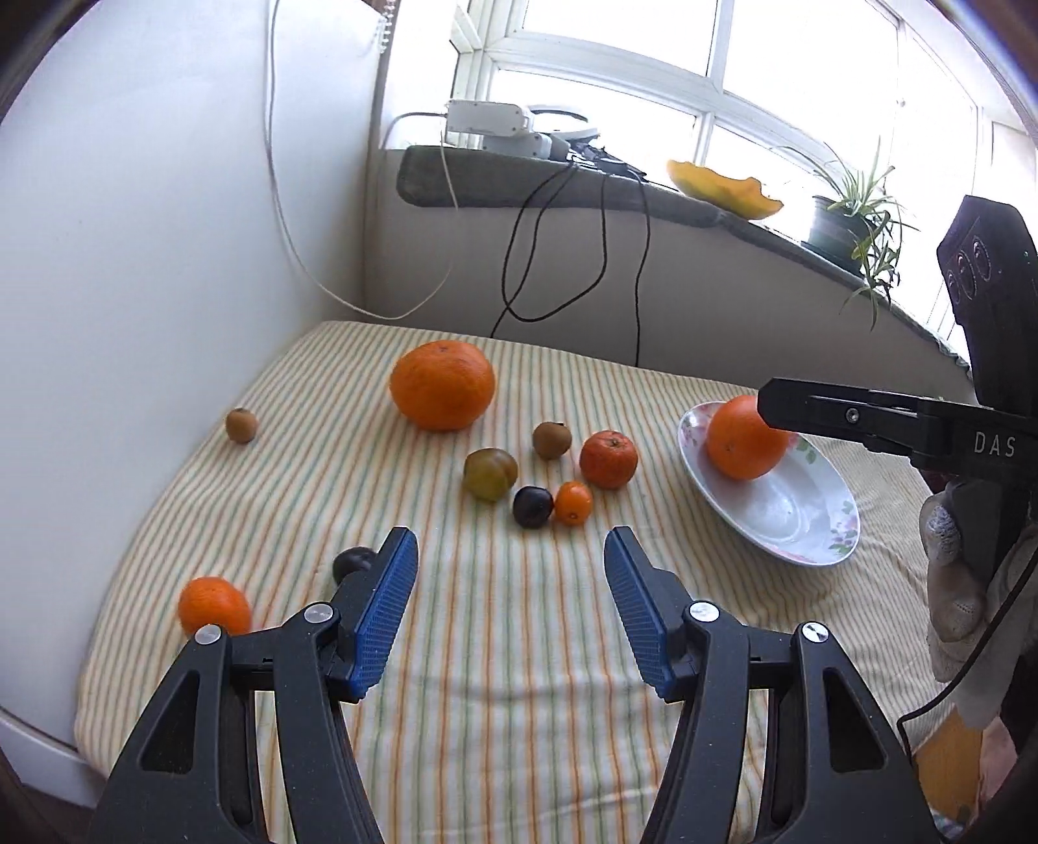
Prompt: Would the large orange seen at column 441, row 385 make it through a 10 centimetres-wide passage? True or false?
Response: True

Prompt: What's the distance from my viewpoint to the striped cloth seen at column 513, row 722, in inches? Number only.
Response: 5.4

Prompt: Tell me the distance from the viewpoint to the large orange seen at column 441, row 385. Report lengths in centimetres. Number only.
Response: 25.8

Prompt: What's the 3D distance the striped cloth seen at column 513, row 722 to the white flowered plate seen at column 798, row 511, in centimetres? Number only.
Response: 27.3

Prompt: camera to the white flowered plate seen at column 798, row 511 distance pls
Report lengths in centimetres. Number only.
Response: 26.0

